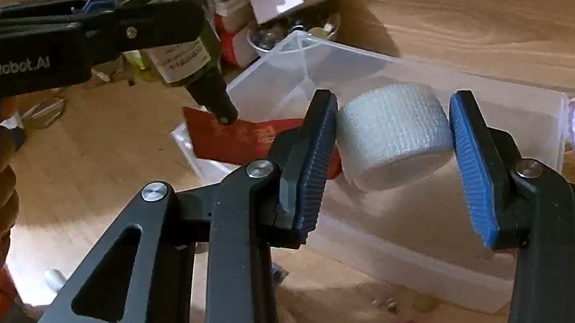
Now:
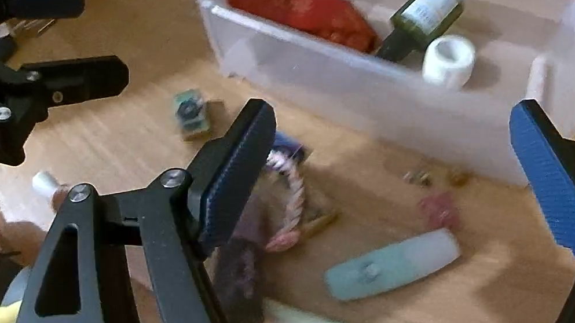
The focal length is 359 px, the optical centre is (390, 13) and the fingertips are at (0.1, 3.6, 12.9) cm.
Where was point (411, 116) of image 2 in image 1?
[385, 246]
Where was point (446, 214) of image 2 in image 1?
out of view
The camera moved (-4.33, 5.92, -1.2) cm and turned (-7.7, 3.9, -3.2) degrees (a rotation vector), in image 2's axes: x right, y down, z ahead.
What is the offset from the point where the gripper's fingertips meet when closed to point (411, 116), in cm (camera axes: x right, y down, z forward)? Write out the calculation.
Same point in image 1: (385, 246)
Lens distortion: too large to triangulate
Depth ≈ 20.7 cm
Right of the camera ≈ 1.3 cm
Down from the camera ≈ 6.1 cm
Offset = (right, down, depth) − fingertips = (1.3, 6.1, 20.7) − (0.1, 3.6, 12.9) = (1.2, 2.5, 7.8) cm
Between the fingers? no
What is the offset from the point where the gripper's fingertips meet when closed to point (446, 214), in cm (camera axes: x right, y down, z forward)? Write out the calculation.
Same point in image 1: out of view, so can't triangulate
Depth ≈ 19.3 cm
Right of the camera ≈ 3.4 cm
Down from the camera ≈ 12.3 cm
Offset = (right, down, depth) − fingertips = (3.4, 12.3, 19.3) − (0.1, 3.6, 12.9) = (3.3, 8.7, 6.4) cm
Between the fingers? no
